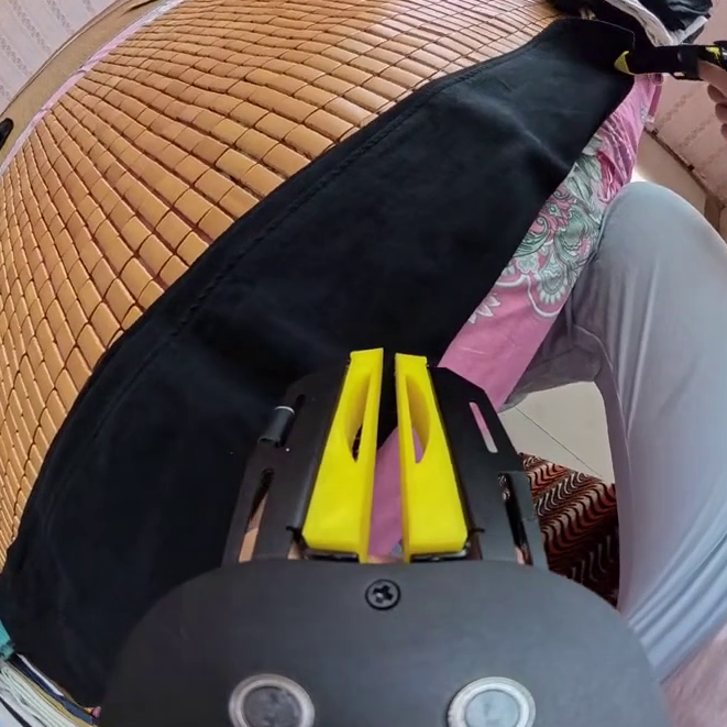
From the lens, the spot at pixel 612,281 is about 24.3 centimetres away.
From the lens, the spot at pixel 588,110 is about 21.6 centimetres away.
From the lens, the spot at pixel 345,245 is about 21.7 centimetres away.
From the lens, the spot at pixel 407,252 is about 21.2 centimetres away.
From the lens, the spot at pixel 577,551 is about 32.3 centimetres away.
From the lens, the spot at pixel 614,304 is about 24.1 centimetres away.
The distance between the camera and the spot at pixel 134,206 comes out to 26.2 centimetres.
